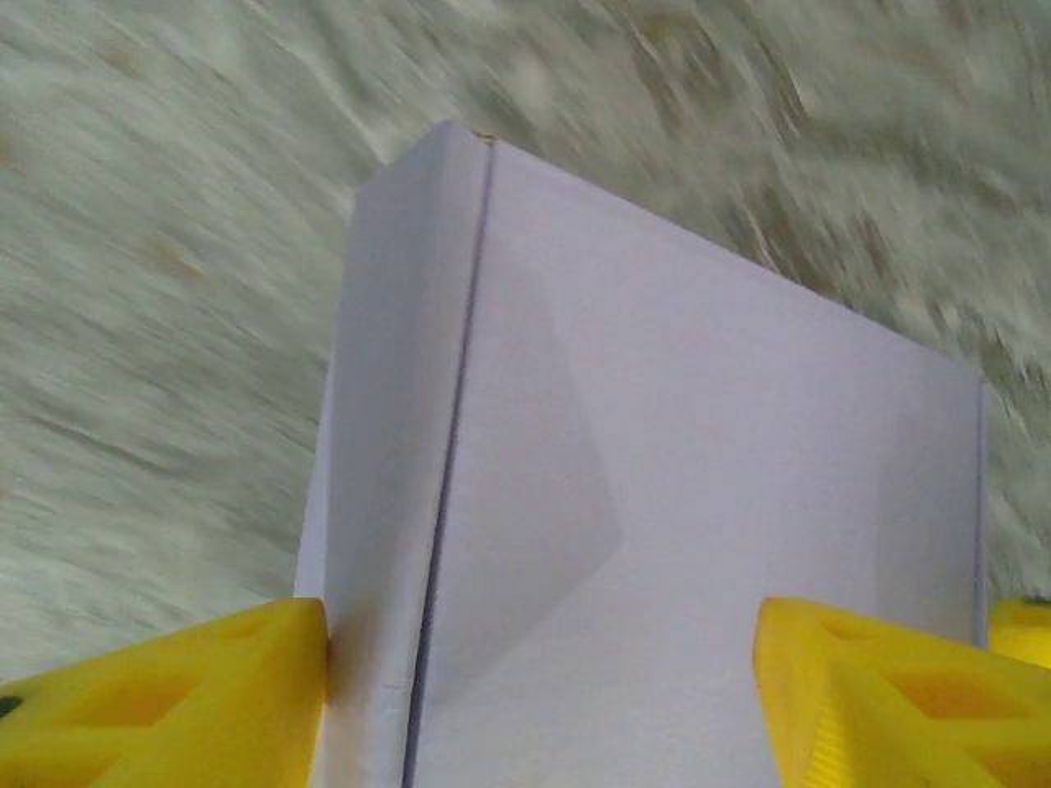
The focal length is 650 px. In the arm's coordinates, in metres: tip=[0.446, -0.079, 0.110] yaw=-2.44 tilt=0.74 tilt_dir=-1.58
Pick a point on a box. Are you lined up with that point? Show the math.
Box: at (603, 435)
Spot straight below the gripper: (527, 630)
Error right in the picture: about 0.015 m
Error up in the picture: about 0.030 m
Picture right, in the arm's axes = (cos(yaw), sin(yaw)) = (cos(-2.44), sin(-2.44)) = (-0.764, -0.645)
Picture up, in the arm's axes = (-sin(yaw), cos(yaw)) = (0.645, -0.764)
Move = error right * picture right + error up * picture up = 0.015 * (-0.764, -0.645) + 0.030 * (0.645, -0.764) = (0.008, -0.033) m
Goal = tip + move = (0.446, -0.079) + (0.008, -0.033) = (0.454, -0.112) m
Distance to move = sqrt(0.008^2 + (-0.033)^2) = 0.034 m
Lined up (within 0.02 m)? 0.034 >= 0.02, so no
